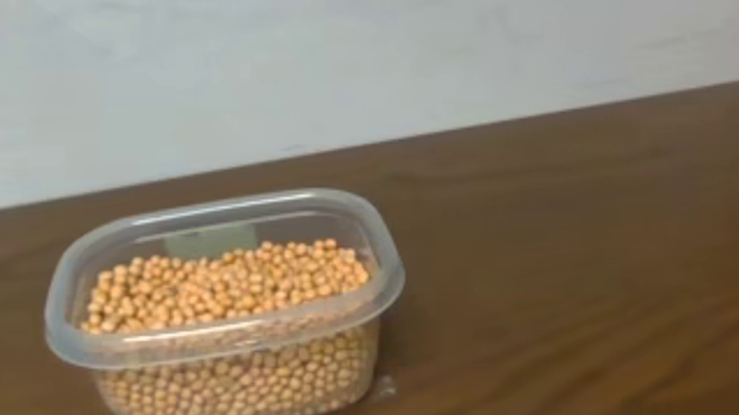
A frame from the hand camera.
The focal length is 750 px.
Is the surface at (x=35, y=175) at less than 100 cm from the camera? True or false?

true

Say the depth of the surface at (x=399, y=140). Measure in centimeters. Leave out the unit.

64.2

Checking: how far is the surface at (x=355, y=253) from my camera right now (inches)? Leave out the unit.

14.4

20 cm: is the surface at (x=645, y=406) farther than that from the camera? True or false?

true

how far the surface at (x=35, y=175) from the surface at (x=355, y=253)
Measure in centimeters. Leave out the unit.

33.4

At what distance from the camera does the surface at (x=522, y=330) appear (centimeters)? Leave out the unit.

39.5

